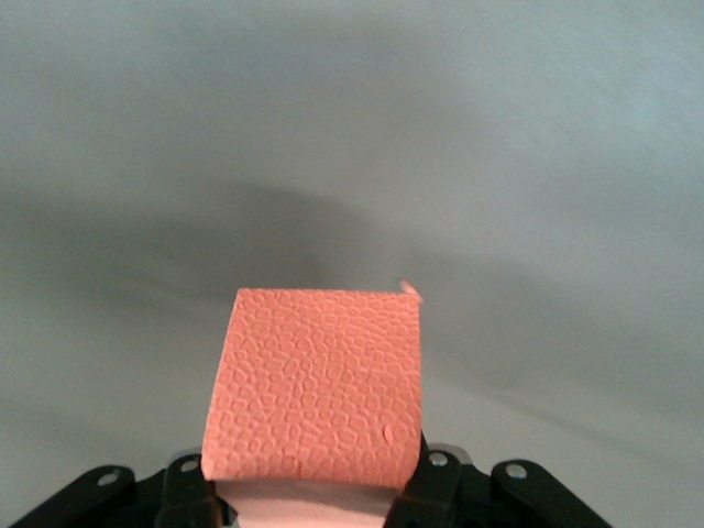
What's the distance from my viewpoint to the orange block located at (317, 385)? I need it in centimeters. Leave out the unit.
11.7
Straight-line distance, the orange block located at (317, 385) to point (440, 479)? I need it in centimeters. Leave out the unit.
3.9
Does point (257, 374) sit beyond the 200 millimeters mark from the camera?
no
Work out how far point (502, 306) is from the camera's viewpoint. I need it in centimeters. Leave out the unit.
25.1
